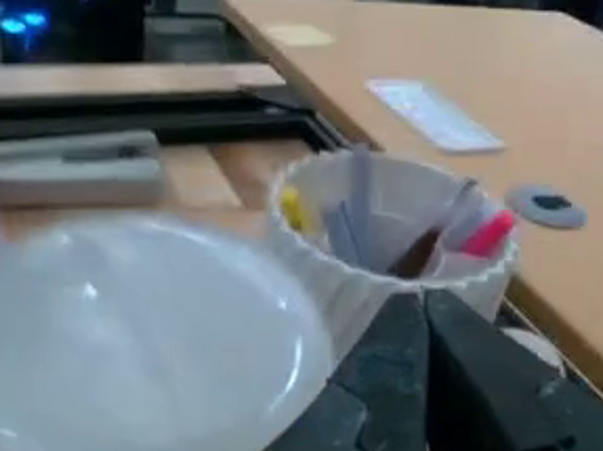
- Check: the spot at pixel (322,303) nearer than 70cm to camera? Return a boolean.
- true
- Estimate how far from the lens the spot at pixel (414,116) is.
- Looks like 75cm.
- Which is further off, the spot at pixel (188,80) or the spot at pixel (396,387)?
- The spot at pixel (188,80), I'd say.
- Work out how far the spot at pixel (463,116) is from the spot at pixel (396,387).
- roughly 73cm
